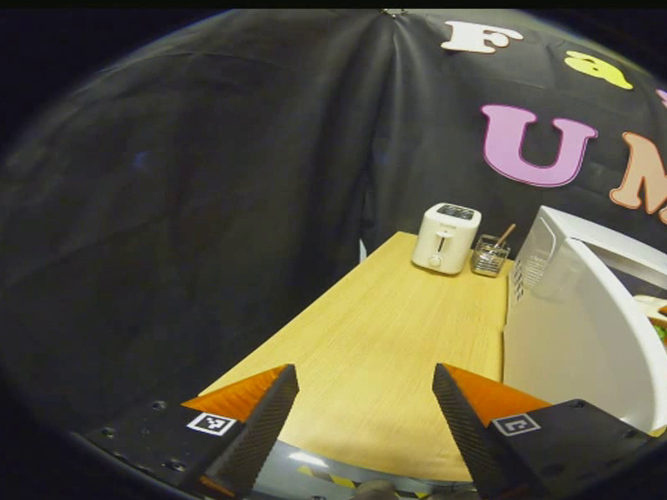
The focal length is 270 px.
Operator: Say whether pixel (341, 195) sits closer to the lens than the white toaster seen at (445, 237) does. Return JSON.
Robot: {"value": false}
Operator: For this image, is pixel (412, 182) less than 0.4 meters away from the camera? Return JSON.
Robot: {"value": false}
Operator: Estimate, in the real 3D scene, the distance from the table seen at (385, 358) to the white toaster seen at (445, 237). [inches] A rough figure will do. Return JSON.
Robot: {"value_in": 12}
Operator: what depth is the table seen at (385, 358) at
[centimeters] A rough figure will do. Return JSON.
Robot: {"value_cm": 35}
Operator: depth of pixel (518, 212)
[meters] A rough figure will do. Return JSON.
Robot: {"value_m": 0.59}
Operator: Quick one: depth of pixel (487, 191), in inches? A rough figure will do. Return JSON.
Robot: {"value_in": 25}
